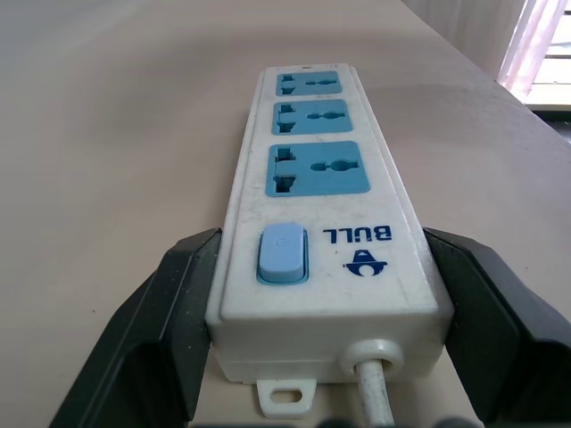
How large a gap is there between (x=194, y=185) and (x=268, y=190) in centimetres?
7.0

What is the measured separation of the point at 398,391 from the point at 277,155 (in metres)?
0.085

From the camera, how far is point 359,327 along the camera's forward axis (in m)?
0.079

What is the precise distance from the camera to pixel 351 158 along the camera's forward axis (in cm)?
12.5

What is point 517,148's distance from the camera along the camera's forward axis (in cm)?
19.7

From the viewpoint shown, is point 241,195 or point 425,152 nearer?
point 241,195

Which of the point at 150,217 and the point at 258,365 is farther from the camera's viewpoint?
the point at 150,217

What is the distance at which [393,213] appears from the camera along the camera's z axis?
10.1 centimetres

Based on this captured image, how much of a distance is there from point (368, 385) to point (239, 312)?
33mm

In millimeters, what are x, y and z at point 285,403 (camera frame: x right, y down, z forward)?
(0, 50, 93)

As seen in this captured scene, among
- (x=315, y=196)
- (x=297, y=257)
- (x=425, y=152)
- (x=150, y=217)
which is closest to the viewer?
(x=297, y=257)

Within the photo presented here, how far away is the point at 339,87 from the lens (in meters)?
0.178

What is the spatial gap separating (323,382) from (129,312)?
0.056 m

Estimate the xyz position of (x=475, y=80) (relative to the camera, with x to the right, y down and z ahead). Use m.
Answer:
(0.148, -0.105, 0.271)

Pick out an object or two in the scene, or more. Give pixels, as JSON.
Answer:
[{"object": "cord", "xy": [374, 392]}]

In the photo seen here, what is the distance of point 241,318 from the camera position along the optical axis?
0.078 m

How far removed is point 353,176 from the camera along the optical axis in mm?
116

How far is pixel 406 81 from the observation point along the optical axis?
27.0 centimetres
